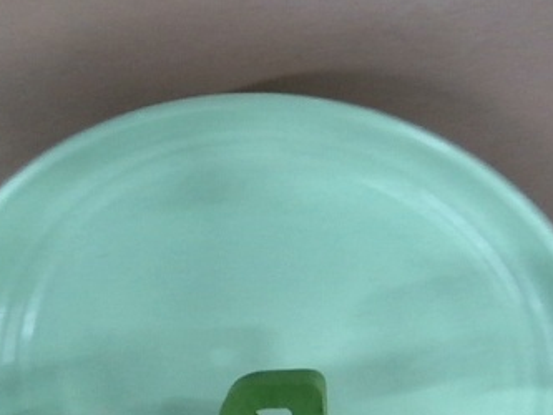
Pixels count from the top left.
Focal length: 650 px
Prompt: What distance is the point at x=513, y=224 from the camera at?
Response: 6.4 inches.

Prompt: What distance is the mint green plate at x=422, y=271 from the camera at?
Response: 7.3 inches.

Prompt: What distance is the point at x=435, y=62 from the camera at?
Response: 6.7 inches.

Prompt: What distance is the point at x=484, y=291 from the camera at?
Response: 7.2 inches.

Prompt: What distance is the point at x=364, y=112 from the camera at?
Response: 6.0 inches.

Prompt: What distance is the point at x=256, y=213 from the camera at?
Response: 7.3 inches.

